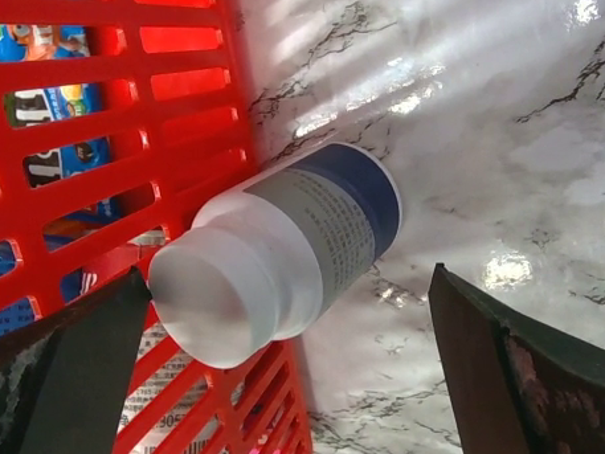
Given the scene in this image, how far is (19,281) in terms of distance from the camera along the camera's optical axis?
0.12 m

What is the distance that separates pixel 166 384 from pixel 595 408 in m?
0.13

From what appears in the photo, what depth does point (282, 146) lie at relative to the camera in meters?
0.22

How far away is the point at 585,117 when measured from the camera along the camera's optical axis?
0.16m

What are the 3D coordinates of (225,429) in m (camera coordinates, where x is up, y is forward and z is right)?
(-0.074, 0.190, -0.028)

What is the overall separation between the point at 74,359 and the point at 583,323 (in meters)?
0.17

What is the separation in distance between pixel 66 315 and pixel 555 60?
0.15 metres

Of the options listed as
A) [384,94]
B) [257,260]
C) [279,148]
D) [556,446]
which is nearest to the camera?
[556,446]

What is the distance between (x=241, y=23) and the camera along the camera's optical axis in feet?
0.68

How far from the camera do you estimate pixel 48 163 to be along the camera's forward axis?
0.714 feet

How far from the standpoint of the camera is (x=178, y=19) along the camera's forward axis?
166 mm

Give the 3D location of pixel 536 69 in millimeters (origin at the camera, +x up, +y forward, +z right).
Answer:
(49, 160, 73)

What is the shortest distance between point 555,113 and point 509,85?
17mm

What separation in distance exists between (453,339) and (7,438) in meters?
0.09

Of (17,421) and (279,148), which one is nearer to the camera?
(17,421)

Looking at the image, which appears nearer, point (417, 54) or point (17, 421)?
point (17, 421)

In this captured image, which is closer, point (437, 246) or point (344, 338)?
point (437, 246)

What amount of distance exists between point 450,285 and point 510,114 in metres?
0.07

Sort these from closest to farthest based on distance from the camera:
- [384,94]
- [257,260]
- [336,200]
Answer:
1. [257,260]
2. [336,200]
3. [384,94]

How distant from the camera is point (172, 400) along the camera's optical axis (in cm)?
16.0

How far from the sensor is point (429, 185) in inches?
7.58

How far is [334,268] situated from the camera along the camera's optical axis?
0.505 ft

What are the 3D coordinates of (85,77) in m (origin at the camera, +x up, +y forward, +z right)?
(0.038, 0.131, -0.055)
